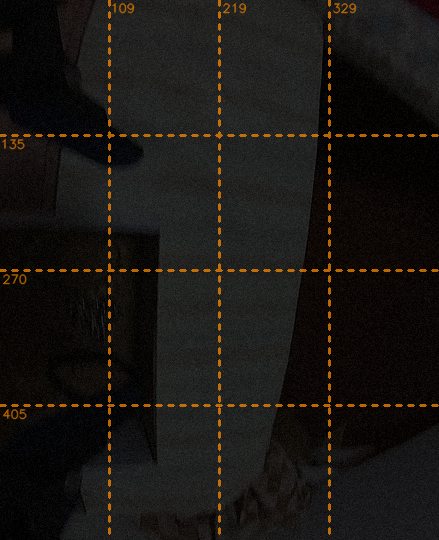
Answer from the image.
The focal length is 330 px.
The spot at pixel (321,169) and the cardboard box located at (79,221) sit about thirty-one inches from each other.
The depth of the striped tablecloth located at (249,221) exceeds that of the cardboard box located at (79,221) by four inches.
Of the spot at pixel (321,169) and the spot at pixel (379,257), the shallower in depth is the spot at pixel (321,169).
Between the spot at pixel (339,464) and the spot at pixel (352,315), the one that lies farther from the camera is the spot at pixel (352,315).
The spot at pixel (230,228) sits eleven inches from the camera.
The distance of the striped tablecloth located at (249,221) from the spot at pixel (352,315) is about thirty-two inches.
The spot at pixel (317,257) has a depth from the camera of thirty-four inches.
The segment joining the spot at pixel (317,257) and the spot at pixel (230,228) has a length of twenty-five inches.
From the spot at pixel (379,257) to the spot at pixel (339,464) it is twenty-five inches.
